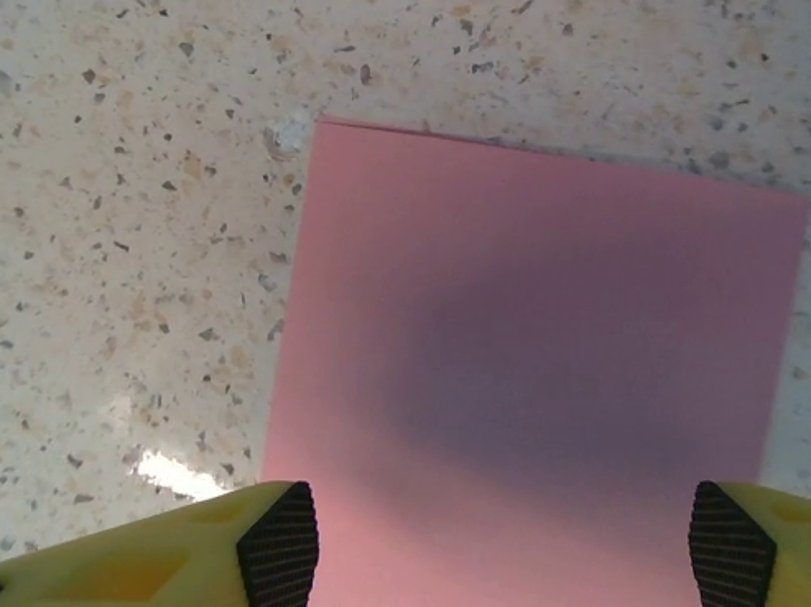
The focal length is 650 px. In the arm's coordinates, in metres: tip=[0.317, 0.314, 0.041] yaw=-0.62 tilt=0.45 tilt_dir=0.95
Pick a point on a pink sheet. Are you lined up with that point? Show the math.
Pink sheet: at (533, 342)
Spot straight below the gripper: (503, 452)
Gap right in the image ≈ 0.006 m
Gap up in the image ≈ 0.021 m
Image right, in the arm's axes = (cos(yaw), sin(yaw)) = (cos(-0.62), sin(-0.62)) = (0.814, -0.581)
Image up, in the arm's axes = (-sin(yaw), cos(yaw)) = (0.581, 0.814)
Move = gap right × image right + gap up × image up = 0.006 × (0.814, -0.581) + 0.021 × (0.581, 0.814) = (0.017, 0.014) m
Target = tip + move = (0.317, 0.314) + (0.017, 0.014) = (0.334, 0.328) m
Length of the move = √(0.017² + 0.014²) = 0.022 m
Lined up (within 0.02 m)? 0.022 ≥ 0.02, so no
